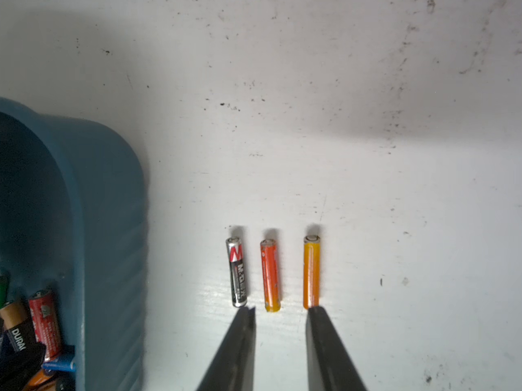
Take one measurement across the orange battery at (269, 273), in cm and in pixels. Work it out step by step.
Real size ≈ 4.5 cm
Endpoints: (268, 239), (272, 311)
Size in the image = √((272 − 268)² + (311 − 239)²) = 72 px
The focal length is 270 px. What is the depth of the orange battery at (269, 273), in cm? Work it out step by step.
Depth = focal length × real size ÷ size in the image = 270 × 4.5 ÷ 72 = 16.9 cm
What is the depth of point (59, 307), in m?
0.212
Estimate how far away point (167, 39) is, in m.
0.173
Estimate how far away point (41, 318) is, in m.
0.204
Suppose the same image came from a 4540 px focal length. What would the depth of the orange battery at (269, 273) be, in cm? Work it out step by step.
Depth = focal length × real size ÷ size in the image = 4540 × 4.5 ÷ 72 = 283.8 cm
